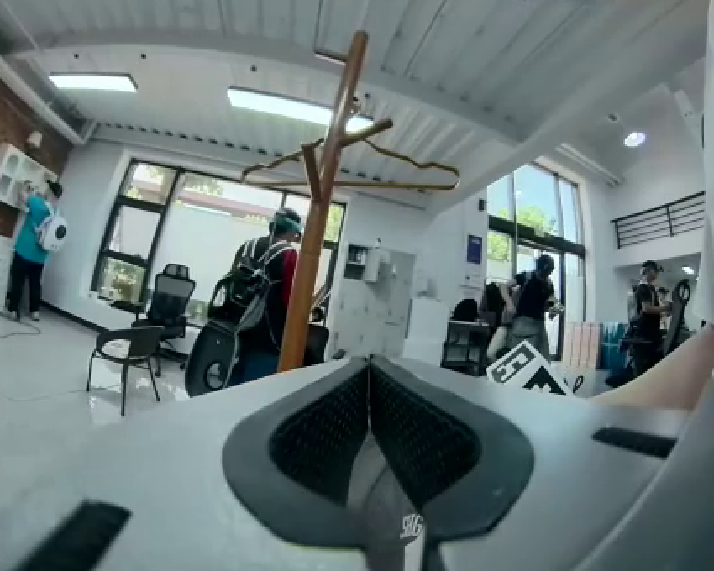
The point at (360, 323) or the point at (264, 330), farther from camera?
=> Given the point at (360, 323) and the point at (264, 330), the farther one from the lens is the point at (360, 323).
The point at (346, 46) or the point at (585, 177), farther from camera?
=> Given the point at (346, 46) and the point at (585, 177), the farther one from the lens is the point at (585, 177).
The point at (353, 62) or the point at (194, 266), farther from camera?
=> Given the point at (353, 62) and the point at (194, 266), the farther one from the lens is the point at (194, 266).
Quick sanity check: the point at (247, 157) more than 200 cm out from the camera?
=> yes
